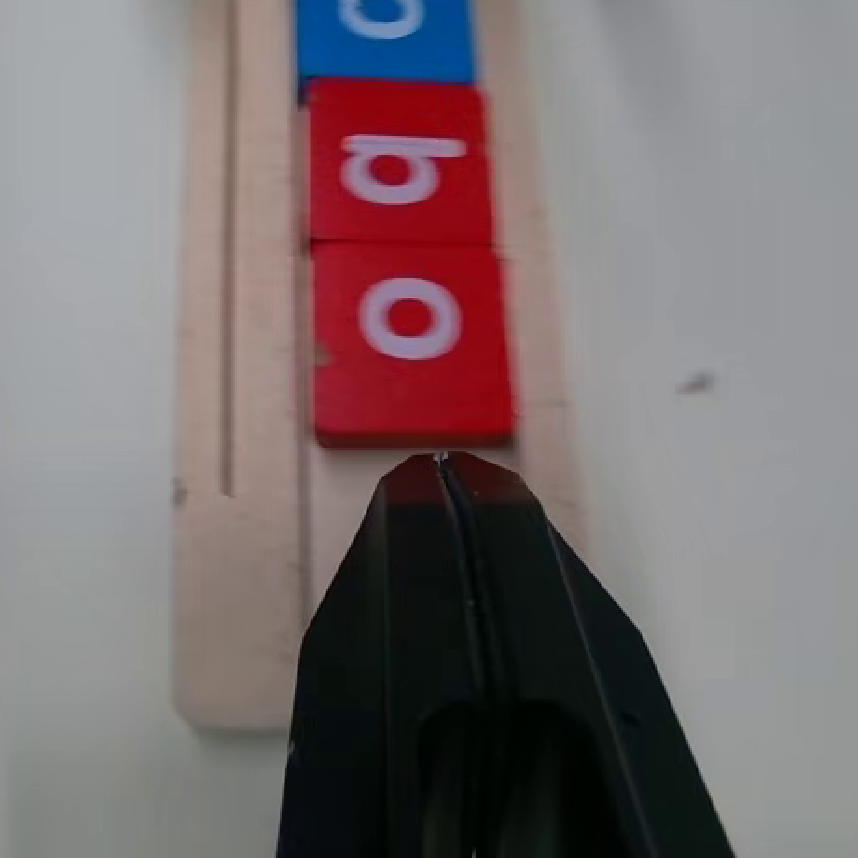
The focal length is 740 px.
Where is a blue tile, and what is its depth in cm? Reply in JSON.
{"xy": [373, 19], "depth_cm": 11.5}
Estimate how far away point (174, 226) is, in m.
0.114
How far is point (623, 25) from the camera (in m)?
0.134
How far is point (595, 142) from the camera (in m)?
0.126
